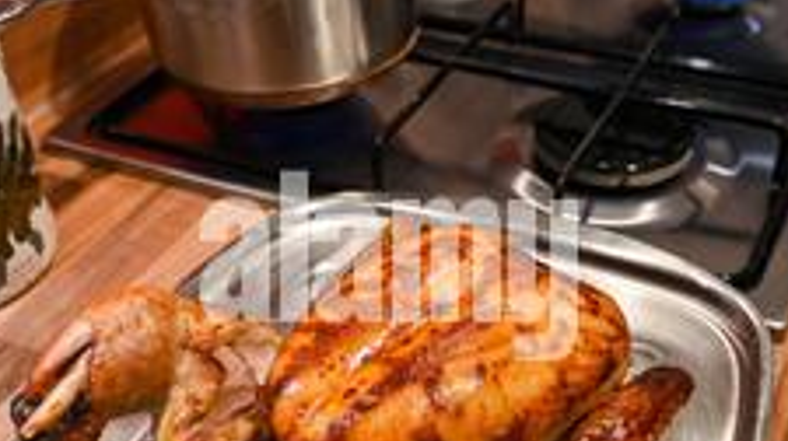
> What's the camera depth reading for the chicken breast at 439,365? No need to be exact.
628 millimeters.
